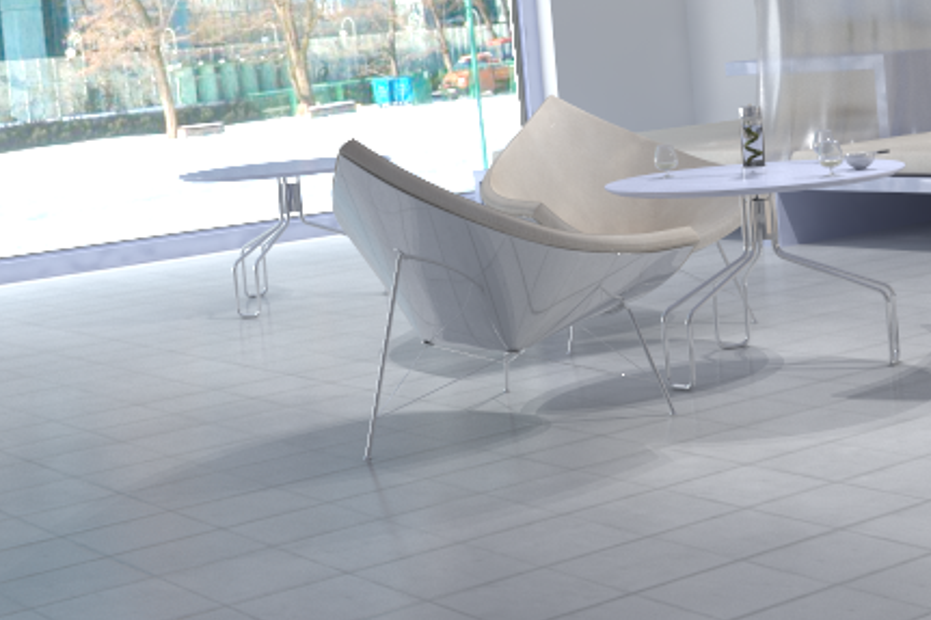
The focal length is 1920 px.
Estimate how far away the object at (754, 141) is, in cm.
529.8
